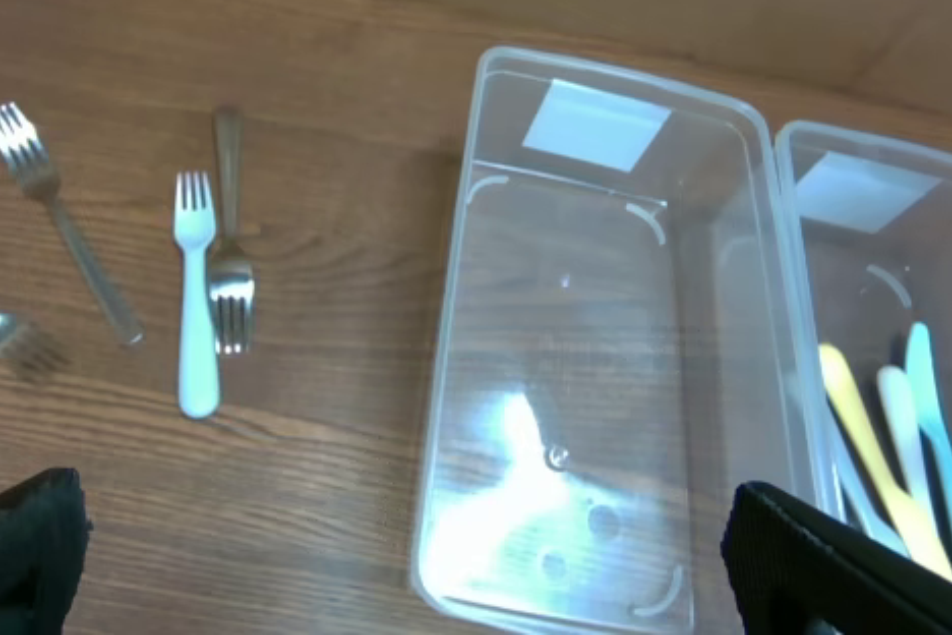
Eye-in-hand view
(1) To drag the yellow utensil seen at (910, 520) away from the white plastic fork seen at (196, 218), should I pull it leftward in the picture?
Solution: no
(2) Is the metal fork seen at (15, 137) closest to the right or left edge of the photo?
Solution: left
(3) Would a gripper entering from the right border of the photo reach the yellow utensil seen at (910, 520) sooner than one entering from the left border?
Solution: yes
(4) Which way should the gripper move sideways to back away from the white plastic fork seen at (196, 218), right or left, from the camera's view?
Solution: right
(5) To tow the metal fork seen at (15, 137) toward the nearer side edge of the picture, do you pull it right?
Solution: no
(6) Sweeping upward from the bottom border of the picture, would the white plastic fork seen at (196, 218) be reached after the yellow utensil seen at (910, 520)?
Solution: yes
